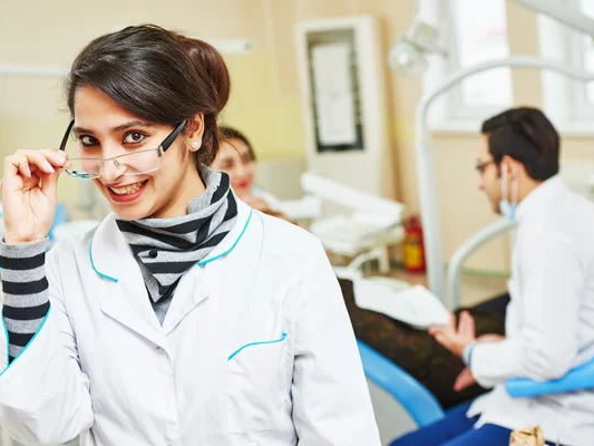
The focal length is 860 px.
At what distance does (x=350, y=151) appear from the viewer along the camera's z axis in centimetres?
641

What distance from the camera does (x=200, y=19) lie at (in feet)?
23.0

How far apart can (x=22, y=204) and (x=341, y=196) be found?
10.7 ft

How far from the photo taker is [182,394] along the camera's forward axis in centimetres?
122

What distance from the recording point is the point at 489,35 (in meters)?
5.77

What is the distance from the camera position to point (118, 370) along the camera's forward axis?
1222mm

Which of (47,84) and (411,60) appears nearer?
(411,60)

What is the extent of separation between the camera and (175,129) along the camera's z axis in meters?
1.23

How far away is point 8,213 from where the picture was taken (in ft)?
3.74

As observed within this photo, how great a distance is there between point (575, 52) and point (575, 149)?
587 mm

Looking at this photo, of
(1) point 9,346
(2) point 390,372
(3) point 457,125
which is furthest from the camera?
(3) point 457,125

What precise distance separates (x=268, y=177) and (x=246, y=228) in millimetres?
5313

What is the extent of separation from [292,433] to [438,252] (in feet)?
6.37

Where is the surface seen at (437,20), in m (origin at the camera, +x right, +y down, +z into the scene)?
(0.96, -1.39, 5.90)

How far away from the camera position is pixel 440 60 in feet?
19.2

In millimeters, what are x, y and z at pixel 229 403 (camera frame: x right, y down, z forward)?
(-97, 257, 1222)

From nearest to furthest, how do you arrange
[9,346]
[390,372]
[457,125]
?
[9,346] < [390,372] < [457,125]

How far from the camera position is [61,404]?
1159 millimetres

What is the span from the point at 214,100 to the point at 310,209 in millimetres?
3547

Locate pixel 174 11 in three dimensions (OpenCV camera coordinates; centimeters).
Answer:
(-99, -170, 690)

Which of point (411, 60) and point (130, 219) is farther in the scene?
point (411, 60)

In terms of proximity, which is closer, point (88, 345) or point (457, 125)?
point (88, 345)

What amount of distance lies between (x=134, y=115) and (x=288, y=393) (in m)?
0.46
